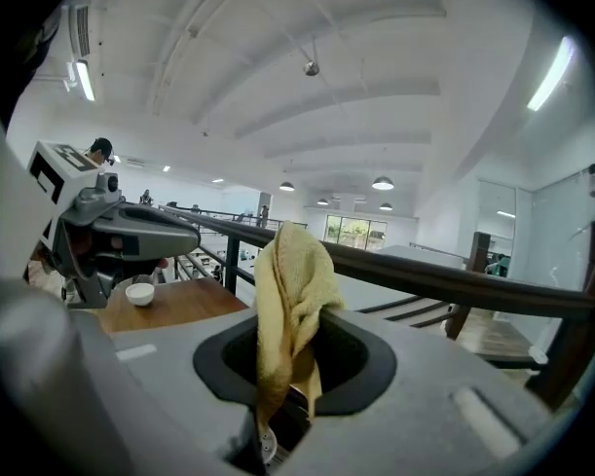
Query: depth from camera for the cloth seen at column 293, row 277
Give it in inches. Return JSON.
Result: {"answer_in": 3.3}
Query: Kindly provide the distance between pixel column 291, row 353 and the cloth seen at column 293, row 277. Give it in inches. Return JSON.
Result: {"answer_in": 1.7}
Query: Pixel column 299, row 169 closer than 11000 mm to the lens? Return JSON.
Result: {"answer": true}
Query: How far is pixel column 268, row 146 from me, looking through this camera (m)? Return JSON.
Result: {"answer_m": 4.466}
